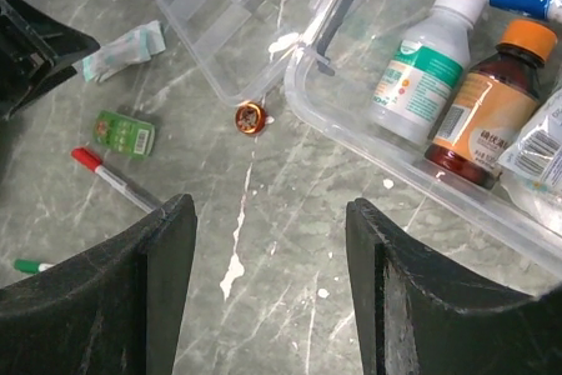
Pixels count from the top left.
To sit at the horizontal centre of the frame, the white bottle at (427, 64) should move left.
Given the location of the white bottle at (427, 64), the move that brings the brown bottle at (497, 98) there in camera terms is 3 cm left, 2 cm up and 2 cm forward.
